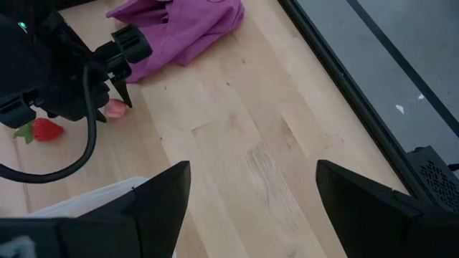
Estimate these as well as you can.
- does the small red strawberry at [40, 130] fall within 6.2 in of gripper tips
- Nope
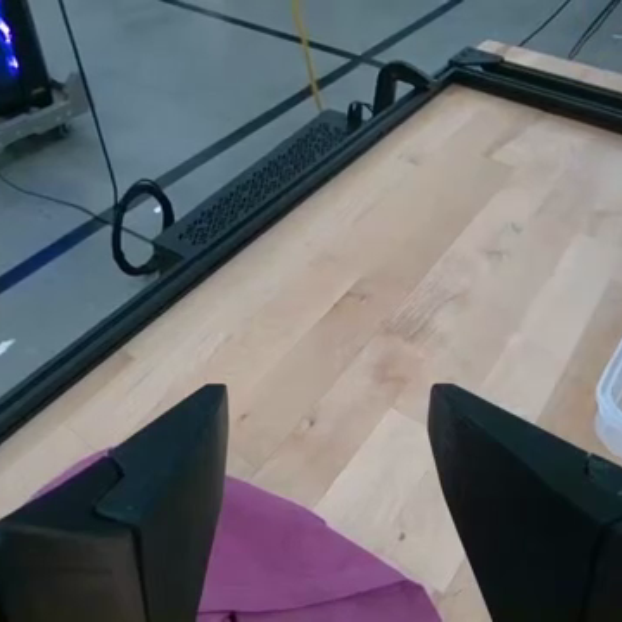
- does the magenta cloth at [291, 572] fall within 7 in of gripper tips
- Nope
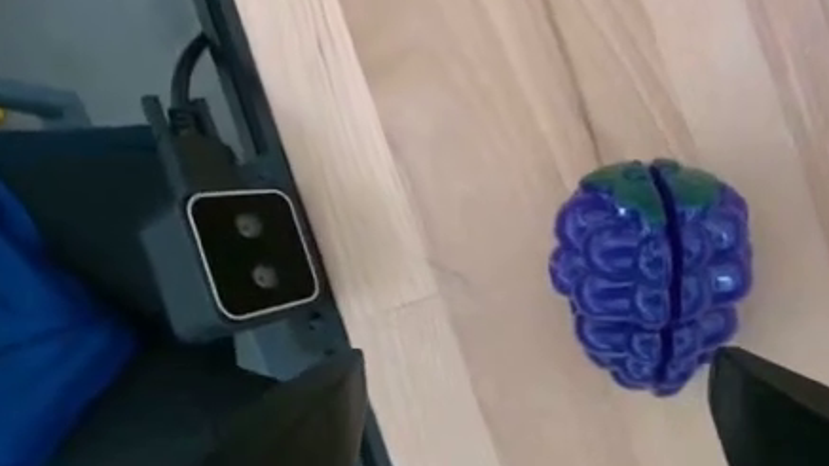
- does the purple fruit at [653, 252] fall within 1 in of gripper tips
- Nope
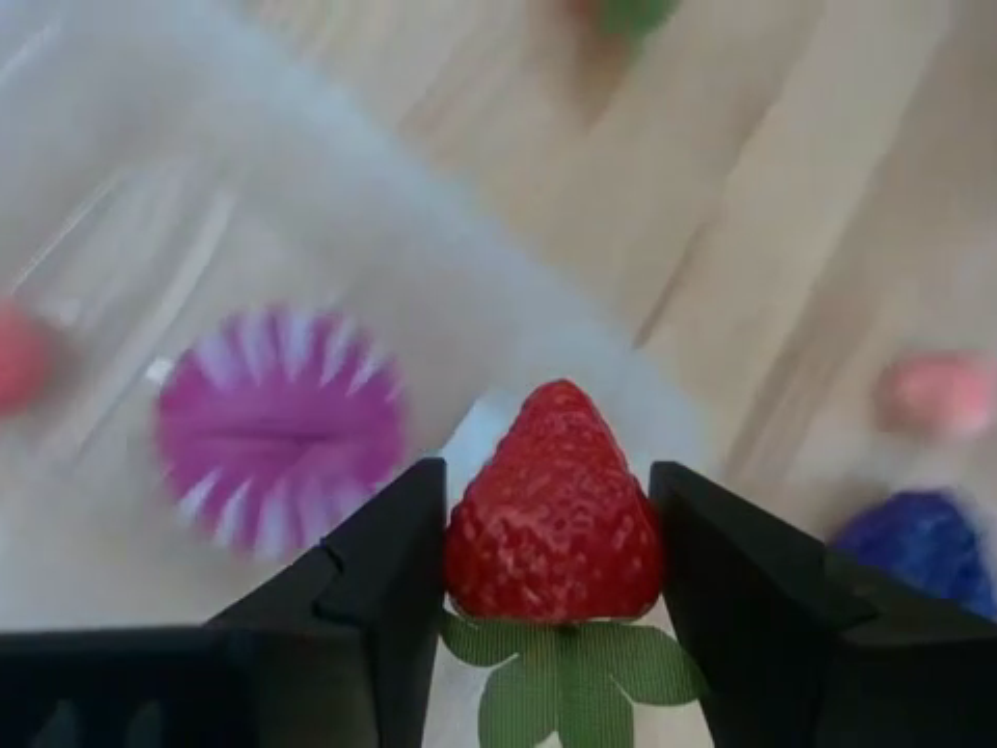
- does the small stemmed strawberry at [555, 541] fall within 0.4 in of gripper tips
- Nope
